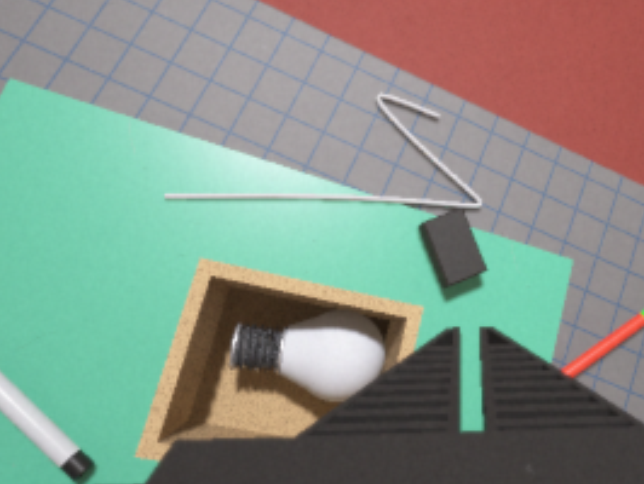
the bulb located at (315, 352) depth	33 cm
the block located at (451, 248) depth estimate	37 cm
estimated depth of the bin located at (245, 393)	37 cm
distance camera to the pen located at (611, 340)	37 cm
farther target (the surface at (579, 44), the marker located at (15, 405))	the surface at (579, 44)
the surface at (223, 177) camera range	39 cm
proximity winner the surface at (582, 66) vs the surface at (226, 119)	the surface at (226, 119)
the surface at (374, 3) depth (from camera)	122 cm
